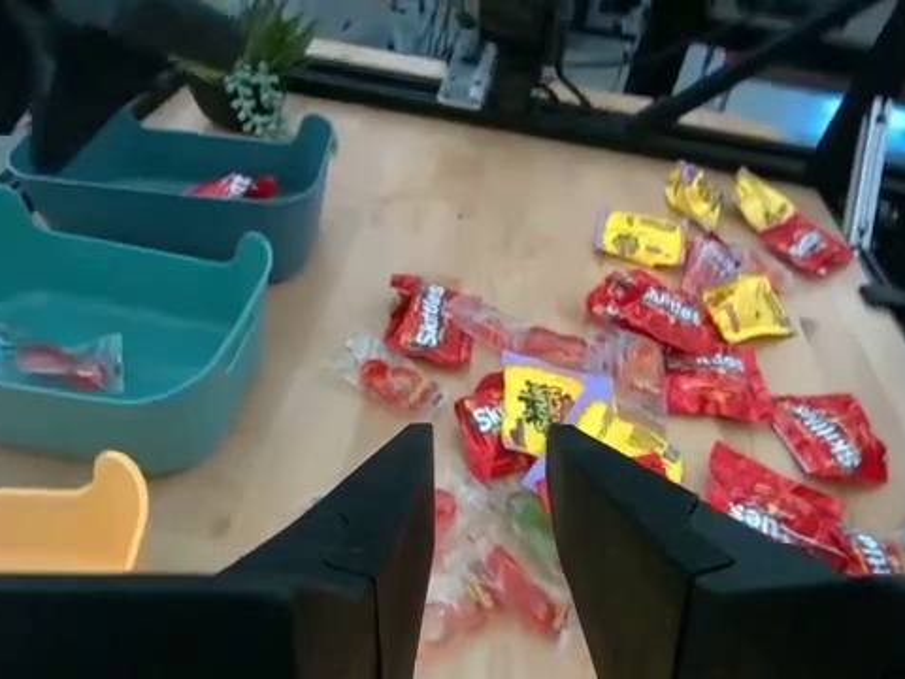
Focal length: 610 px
Input: Before the grasp: does the red packet seen at column 822, row 425 fit within a 5 inches grip aperture?
Output: Yes
